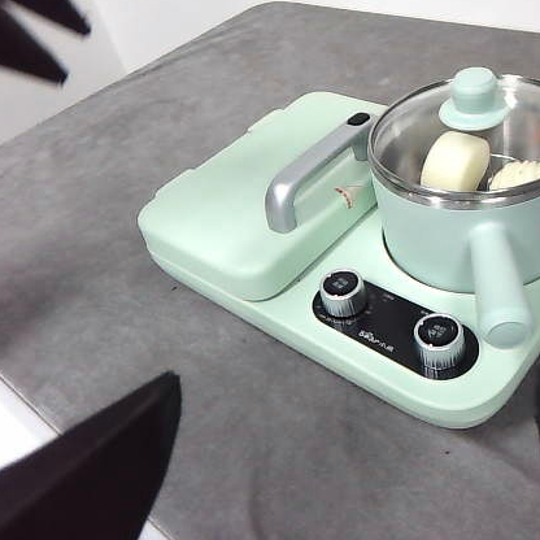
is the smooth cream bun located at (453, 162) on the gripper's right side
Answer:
yes
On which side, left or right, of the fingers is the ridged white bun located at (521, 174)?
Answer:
right
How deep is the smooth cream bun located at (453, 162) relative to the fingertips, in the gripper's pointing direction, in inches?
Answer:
13.1 in
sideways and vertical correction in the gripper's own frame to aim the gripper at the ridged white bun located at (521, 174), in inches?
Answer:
right 4.5 in / down 1.1 in
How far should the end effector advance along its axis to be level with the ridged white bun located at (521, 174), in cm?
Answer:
29.7 cm
